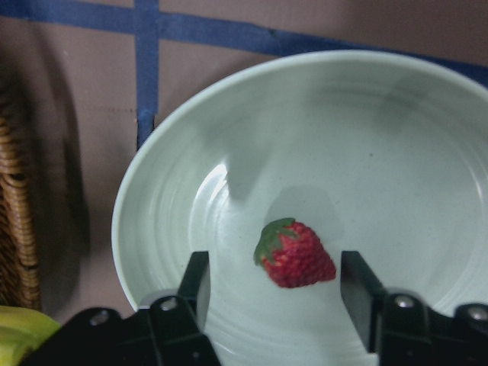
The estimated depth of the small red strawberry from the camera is 6.6 inches.
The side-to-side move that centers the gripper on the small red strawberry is 0.3 inches right.
